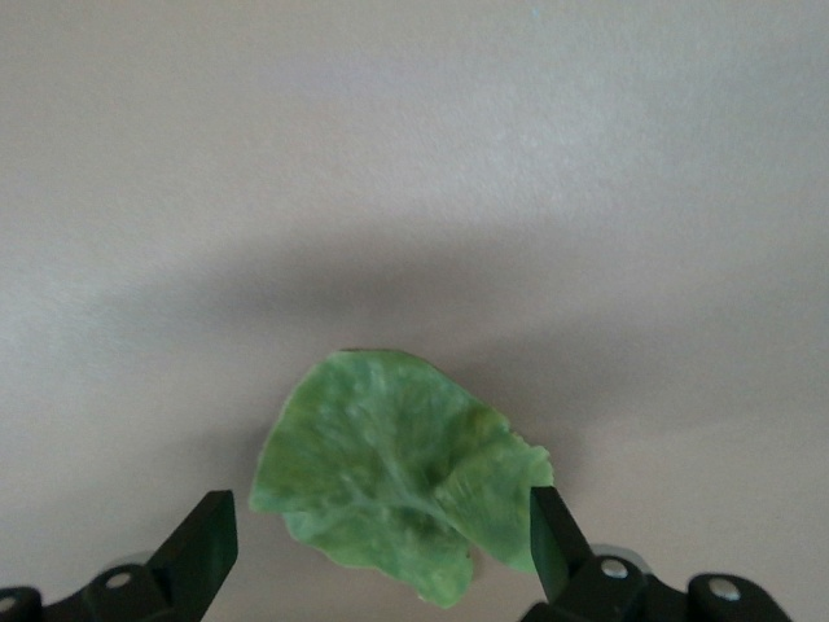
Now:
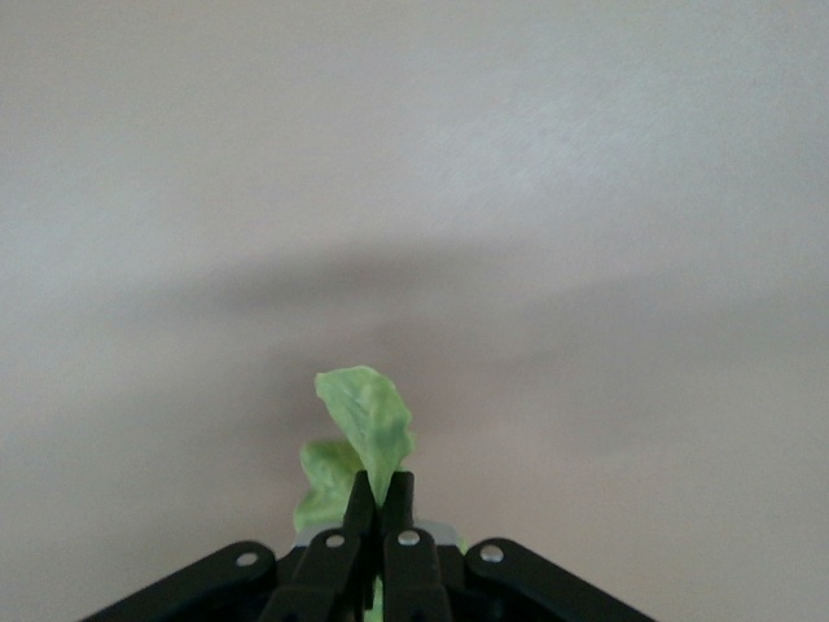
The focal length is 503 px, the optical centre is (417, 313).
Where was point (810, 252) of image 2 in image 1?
out of view
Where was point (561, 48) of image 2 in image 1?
[576, 58]
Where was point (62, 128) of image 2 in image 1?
out of view
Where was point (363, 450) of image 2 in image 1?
moved
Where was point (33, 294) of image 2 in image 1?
out of view
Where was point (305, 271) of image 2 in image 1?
[236, 430]
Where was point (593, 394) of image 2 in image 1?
[686, 560]
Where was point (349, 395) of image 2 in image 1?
moved
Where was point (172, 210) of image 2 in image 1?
[39, 365]
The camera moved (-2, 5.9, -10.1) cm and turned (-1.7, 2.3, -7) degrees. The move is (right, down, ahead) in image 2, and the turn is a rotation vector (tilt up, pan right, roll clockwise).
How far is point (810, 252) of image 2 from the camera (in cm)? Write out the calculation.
In image 1: out of view, so can't triangulate
Depth by eye ~ 29.2 cm
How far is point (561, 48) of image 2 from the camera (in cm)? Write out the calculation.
In image 1: (576, 58)
Lens distortion: small
With the camera's turn undone = (576, 58) rotated by (1.7, -2.3, 7) degrees = (587, 63)
Shift in x = 587 - 561 = 26 px
Pixels from centre = 587 - 417 = 170 px
Depth = (focal length * move right - pixels from centre * move ahead) / shift = (503 * (-2) - 170 * (-10.1)) / 26 = (-1006 - (-1717)) / 26 = 711 / 26 = 27.3 cm
